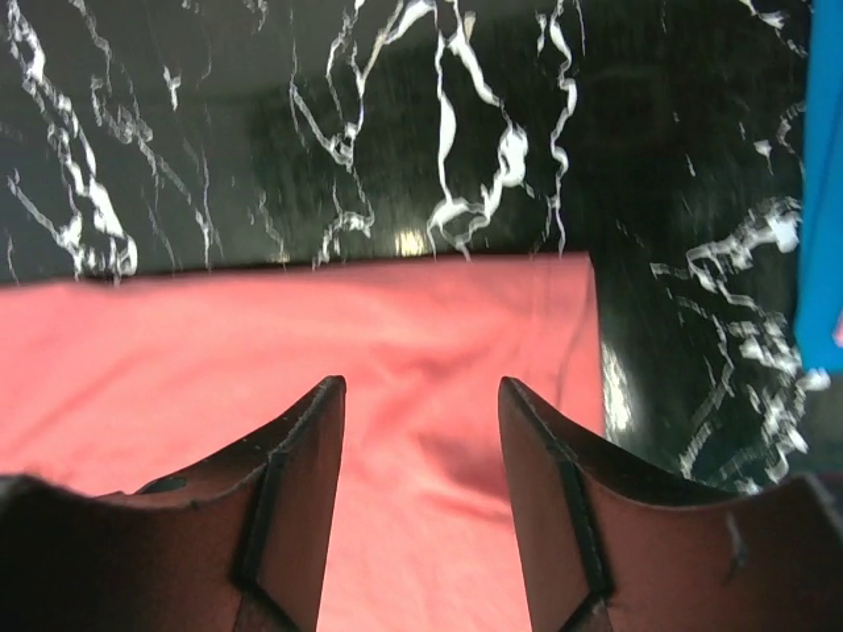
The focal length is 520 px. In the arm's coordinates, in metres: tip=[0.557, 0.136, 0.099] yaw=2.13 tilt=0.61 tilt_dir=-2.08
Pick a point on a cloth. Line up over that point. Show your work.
Cloth: at (133, 378)
Where the gripper would land: (484, 304)
Offset right in the picture ≈ -0.213 m
Offset up in the picture ≈ -0.066 m
Picture right, in the arm's axes = (cos(yaw), sin(yaw)) = (cos(2.13), sin(2.13)) = (-0.531, 0.848)
Picture up, in the arm's axes = (-sin(yaw), cos(yaw)) = (-0.848, -0.531)
Move = offset right * picture right + offset up * picture up = -0.213 * (-0.531, 0.848) + (-0.066) * (-0.848, -0.531) = (0.169, -0.146) m
Goal = tip + move = (0.557, 0.136) + (0.169, -0.146) = (0.726, -0.010) m
Distance to move = sqrt(0.169^2 + (-0.146)^2) = 0.223 m
Lined up already (within 0.02 m)? 0.223 >= 0.02, so no
